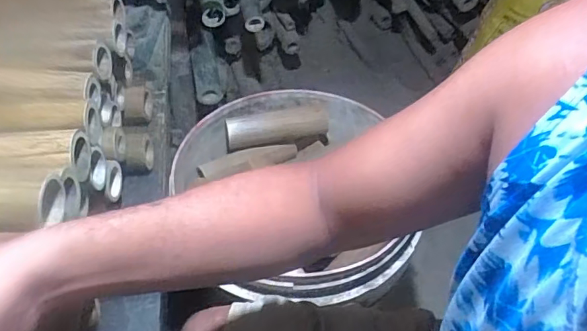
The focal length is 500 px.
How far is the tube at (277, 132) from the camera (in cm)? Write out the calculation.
Opposite edges: (225, 135), (328, 120)
Physical span ≈ 18.5 cm
Apparent span = √((328 − 225)² + (135 − 120)²) = 104 px
Depth = focal length × physical span / apparent span = 500 × 18.5 / 104 = 88.9 cm
